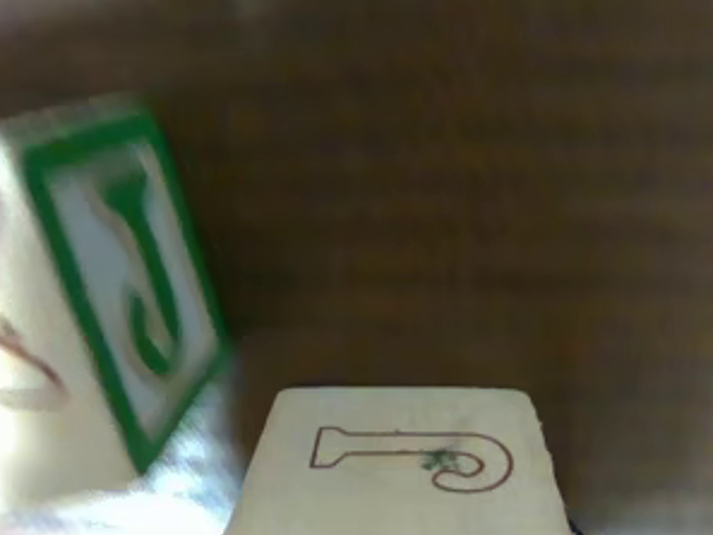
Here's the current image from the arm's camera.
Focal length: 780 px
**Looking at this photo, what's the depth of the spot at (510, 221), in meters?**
approx. 0.084 m

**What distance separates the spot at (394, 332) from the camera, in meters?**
approx. 0.089 m

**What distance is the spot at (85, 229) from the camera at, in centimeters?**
approx. 6.5 cm

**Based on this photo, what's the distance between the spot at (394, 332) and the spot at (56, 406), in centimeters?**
approx. 3.9 cm

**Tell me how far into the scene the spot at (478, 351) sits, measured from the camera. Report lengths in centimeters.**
approx. 8.8 cm

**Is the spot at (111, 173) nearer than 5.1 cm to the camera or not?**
no

